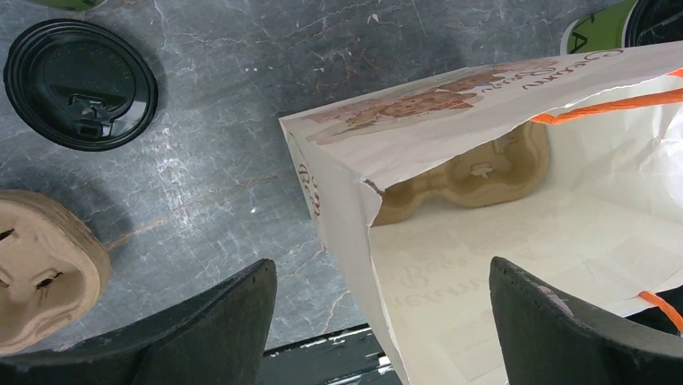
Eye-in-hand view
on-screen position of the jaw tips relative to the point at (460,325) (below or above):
above
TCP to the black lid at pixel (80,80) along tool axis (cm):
19.0
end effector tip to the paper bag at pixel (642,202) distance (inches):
8.4
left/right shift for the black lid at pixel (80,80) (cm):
left 23.2
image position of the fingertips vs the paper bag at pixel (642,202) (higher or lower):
lower
